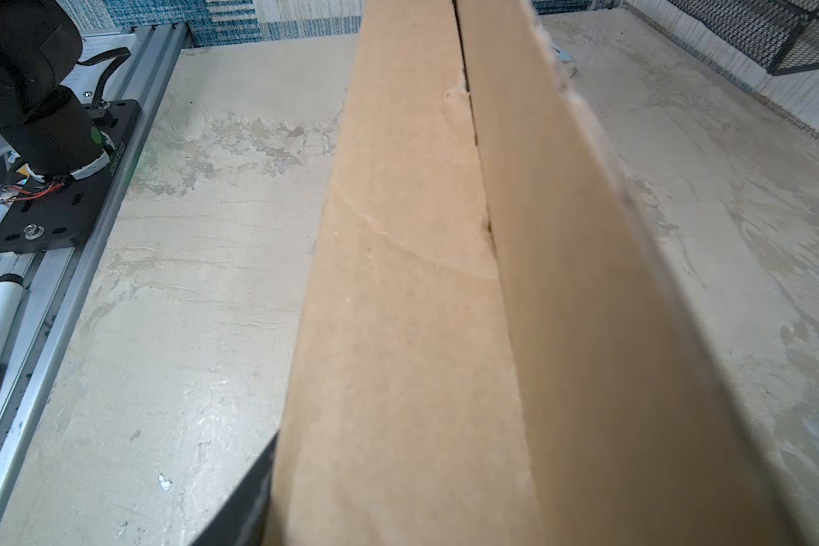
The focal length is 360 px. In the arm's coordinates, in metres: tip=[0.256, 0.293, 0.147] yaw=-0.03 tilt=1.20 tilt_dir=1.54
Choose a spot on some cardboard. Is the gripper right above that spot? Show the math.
Cardboard: at (409, 302)
Spot straight below the gripper: (396, 436)
Gap right in the image: about 0.002 m
Gap up in the image: about 0.020 m
Image right, in the arm's axes = (cos(yaw), sin(yaw)) = (cos(-0.03), sin(-0.03)) = (1.000, -0.030)
Image up, in the arm's axes = (-sin(yaw), cos(yaw)) = (0.030, 1.000)
Move = gap right * image right + gap up * image up = 0.002 * (1.000, -0.030) + 0.020 * (0.030, 1.000) = (0.003, 0.020) m
Goal = tip + move = (0.256, 0.293) + (0.003, 0.020) = (0.259, 0.313) m
Distance to move = sqrt(0.003^2 + 0.020^2) = 0.02022 m
Lined up (within 0.02 m)? 0.02022 >= 0.02, so no
